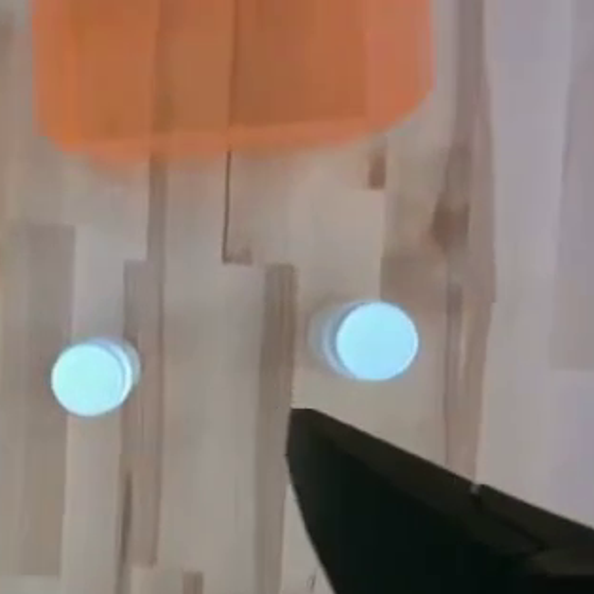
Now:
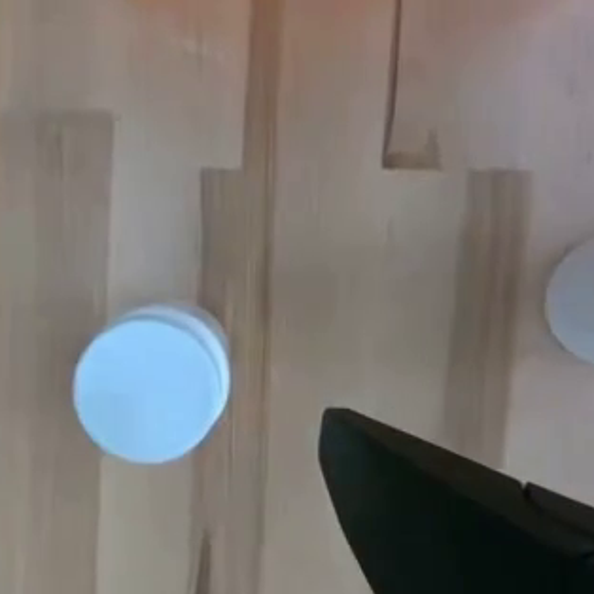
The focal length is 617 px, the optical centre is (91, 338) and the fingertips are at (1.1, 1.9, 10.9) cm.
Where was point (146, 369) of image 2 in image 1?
[89, 369]
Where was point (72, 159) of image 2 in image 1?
[50, 253]
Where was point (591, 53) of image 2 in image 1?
[324, 204]
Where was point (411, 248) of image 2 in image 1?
[238, 308]
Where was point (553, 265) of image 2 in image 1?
[310, 317]
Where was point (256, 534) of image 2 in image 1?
[158, 467]
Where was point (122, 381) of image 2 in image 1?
[78, 378]
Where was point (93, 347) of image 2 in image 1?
[60, 359]
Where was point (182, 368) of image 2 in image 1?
[108, 371]
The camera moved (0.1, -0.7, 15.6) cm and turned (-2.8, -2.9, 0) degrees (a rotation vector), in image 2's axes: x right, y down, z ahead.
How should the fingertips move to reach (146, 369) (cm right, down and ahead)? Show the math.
In image 1: (89, 369)
Lens distortion: small
Corrected for the turn = (89, 369) rotated by (2.8, 2.9, 0) degrees = (120, 339)
Shift in y = 339 - 369 = -30 px
Pixels from centre = 339 - 338 = 1 px
Depth = (focal length · move down - pixels from centre · move ahead) / shift = (617 · (-0.7) - 1 · 15.6) / (-30) = (-431.9 - 15.6) / (-30) = -447.5 / (-30) = 14.9 cm
Right of the camera = (x - centre x) · depth / focal length = (146 - 91) · 14.9 / 617 = 1.3 cm
Down from the camera = (y - centre y) · depth / focal length = (369 - 338) · 14.9 / 617 = 0.7 cm
From the fingertips = (right, down, depth) - fingertips = (1.3, 0.7, 14.9) - (1.1, 1.9, 10.9) = (0.2, -1.2, 4.0) cm
Between the fingers? no
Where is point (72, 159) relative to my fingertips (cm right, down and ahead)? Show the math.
In image 1: (50, 253)
Lens distortion: small
Corrected for the turn = (50, 253) rotated by (2.8, 2.9, 0) degrees = (81, 222)
Shift in y = 222 - 159 = 63 px
Pixels from centre = 222 - 338 = -116 px
Depth = (focal length · move down - pixels from centre · move ahead) / shift = (617 · (-0.7) - (-116) · 15.6) / 63 = (-431.9 - (-1809.6)) / 63 = 1377.7 / 63 = 21.9 cm
Right of the camera = (x - centre x) · depth / focal length = (72 - 91) · 21.9 / 617 = -0.7 cm
Down from the camera = (y - centre y) · depth / focal length = (159 - 338) · 21.9 / 617 = -6.4 cm
From the fingertips = (right, down, depth) - fingertips = (-0.7, -6.4, 21.9) - (1.1, 1.9, 10.9) = (-1.8, -8.3, 11.0) cm
Between the fingers? no
